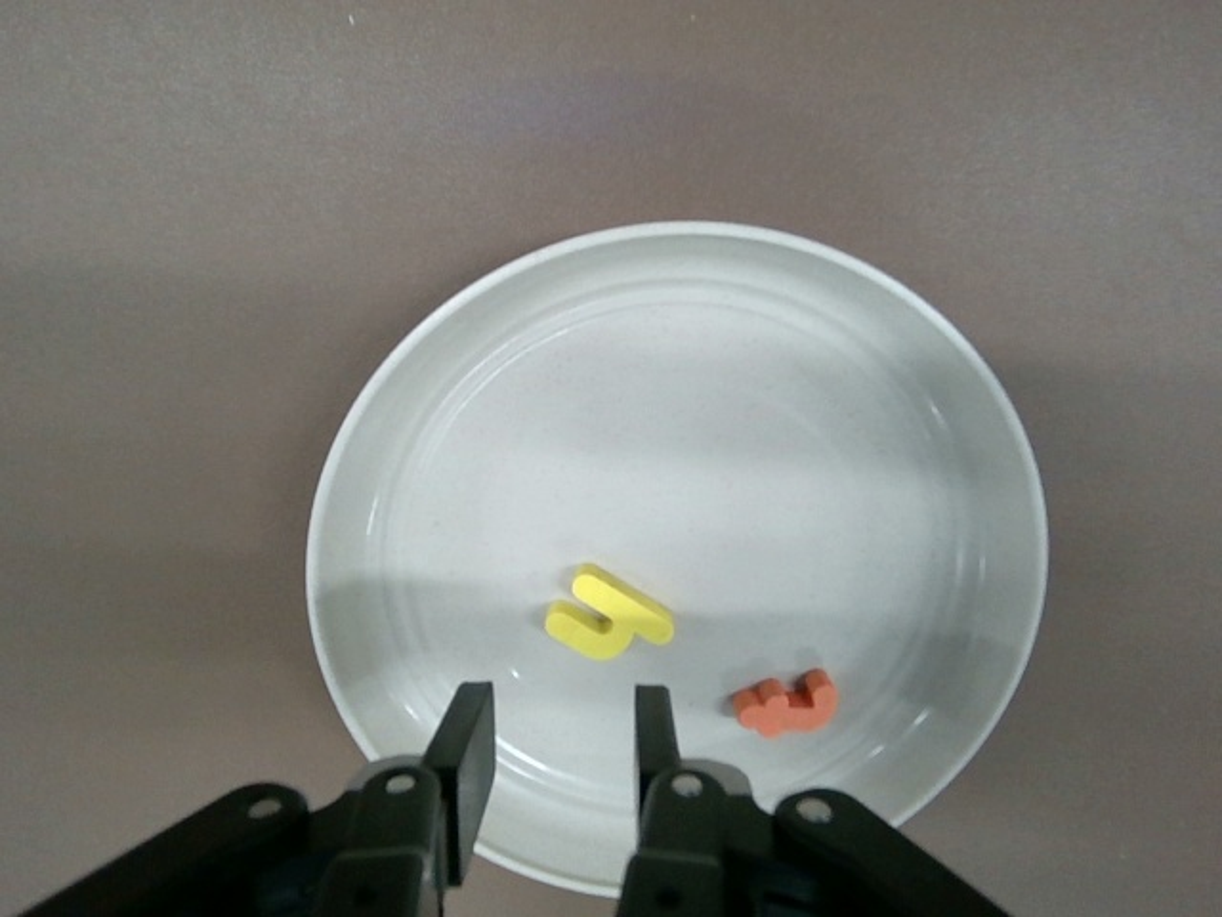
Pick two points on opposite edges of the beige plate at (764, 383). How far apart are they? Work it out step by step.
Actual size ≈ 19.5 cm
Opposite edges: (314, 639), (1032, 456)
Apparent size = √((1032 − 314)² + (639 − 456)²) = 741 px
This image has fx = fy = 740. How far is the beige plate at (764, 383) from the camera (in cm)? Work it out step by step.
Distance from the camera = focal length × actual size ÷ apparent size = 740 × 19.5 ÷ 741 = 19.5 cm
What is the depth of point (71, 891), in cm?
9.5
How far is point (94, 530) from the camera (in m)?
0.218
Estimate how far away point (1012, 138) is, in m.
0.191
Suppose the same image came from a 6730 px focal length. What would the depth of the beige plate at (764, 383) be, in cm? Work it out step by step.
Distance from the camera = focal length × actual size ÷ apparent size = 6730 × 19.5 ÷ 741 = 177.1 cm
